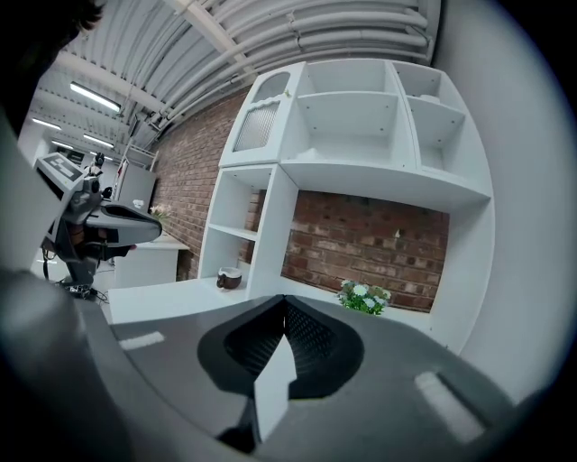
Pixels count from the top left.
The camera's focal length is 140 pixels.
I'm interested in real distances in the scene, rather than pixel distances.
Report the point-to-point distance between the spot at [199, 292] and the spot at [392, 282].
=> About 80.4 centimetres
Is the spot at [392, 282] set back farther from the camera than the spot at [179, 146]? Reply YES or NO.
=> NO
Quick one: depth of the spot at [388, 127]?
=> About 42.7 centimetres
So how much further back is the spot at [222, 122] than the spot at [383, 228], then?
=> About 57.7 centimetres
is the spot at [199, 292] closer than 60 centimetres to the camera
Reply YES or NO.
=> YES
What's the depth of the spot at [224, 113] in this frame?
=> About 114.0 centimetres
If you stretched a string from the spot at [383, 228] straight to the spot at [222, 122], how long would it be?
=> About 164.6 centimetres
